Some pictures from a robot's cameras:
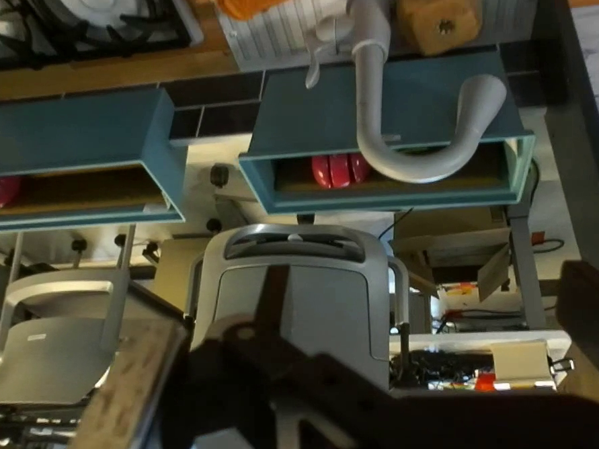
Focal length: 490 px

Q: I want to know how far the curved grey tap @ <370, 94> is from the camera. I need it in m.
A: 0.42 m
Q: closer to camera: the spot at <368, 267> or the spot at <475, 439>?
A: the spot at <475, 439>
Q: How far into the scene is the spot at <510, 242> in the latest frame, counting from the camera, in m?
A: 1.70 m
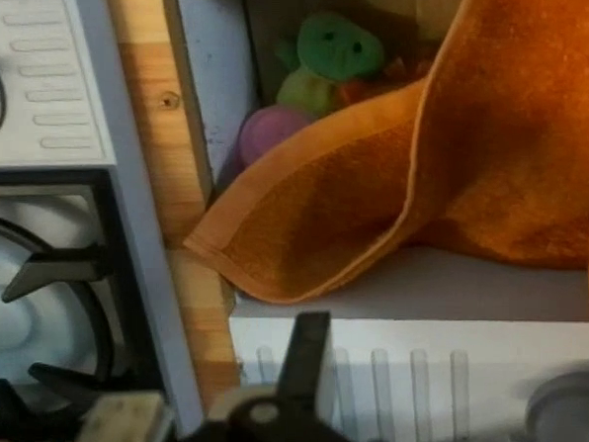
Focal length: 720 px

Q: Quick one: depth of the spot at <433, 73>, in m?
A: 0.28 m
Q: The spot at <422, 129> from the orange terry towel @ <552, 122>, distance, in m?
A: 0.07 m
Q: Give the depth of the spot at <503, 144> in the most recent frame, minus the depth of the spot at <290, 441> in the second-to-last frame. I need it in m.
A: 0.23 m
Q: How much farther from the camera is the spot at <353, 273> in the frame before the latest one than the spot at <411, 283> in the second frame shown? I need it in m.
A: 0.84 m
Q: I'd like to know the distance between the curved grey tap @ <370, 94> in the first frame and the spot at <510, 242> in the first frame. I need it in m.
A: 1.46 m
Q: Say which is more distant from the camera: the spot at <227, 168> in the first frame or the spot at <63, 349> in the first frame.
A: the spot at <227, 168> in the first frame
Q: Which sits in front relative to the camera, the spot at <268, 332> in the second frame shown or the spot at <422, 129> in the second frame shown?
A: the spot at <422, 129> in the second frame shown
